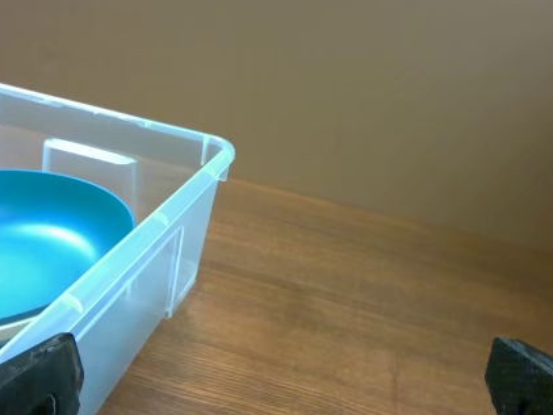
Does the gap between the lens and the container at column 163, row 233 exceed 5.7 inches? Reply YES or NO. YES
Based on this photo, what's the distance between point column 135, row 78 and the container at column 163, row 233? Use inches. Approximately 17.0 inches.
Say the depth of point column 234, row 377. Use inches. That's 12.7 inches.
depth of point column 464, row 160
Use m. Roughly 0.570 metres from the viewpoint.
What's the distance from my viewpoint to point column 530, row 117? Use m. Depth: 0.529 metres.
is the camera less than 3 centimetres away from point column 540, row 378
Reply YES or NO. NO
